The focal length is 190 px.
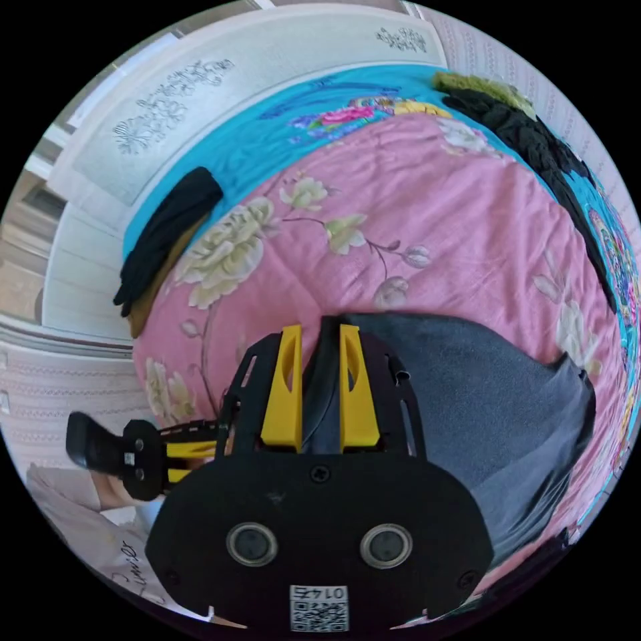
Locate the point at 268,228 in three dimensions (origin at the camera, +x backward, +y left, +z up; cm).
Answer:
(-22.7, 7.2, 13.3)

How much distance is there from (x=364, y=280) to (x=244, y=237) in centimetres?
18.2

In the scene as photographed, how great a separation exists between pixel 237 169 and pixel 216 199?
98mm

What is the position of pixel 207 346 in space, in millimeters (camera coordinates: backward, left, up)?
(-207, 143, -23)

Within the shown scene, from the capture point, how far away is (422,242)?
16.1cm

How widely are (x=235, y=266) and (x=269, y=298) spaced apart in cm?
7.7

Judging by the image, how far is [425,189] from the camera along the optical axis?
166 millimetres

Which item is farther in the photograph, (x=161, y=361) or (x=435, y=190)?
(x=161, y=361)

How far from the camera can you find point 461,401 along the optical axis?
131 millimetres

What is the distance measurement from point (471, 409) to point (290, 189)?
34.8 centimetres

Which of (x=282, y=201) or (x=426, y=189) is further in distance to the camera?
(x=282, y=201)

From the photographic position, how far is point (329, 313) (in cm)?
18.3

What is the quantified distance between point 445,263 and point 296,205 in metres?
0.197

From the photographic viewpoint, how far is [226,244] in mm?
240

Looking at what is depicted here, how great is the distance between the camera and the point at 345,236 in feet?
0.622

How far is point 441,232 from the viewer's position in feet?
0.511

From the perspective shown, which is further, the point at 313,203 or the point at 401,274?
the point at 313,203

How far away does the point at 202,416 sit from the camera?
19.8 centimetres

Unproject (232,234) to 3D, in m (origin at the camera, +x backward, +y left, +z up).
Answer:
(-0.244, 0.136, 0.140)

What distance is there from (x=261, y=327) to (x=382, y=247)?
6.03 inches

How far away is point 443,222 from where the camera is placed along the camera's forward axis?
0.513 feet
